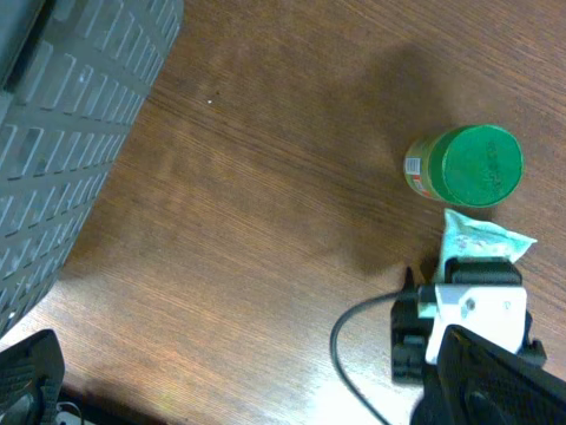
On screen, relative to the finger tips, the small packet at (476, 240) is higher.
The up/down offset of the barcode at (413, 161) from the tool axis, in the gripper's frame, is 4.2cm down.
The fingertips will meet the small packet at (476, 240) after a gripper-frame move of 20.7cm right, 10.5cm down and 23.6cm forward.
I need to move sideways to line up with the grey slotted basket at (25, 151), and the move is 11.0cm left.
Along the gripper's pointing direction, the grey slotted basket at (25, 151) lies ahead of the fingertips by 10.6cm.
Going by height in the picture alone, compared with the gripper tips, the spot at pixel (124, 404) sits lower.
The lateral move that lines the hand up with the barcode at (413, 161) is 14.9cm right.
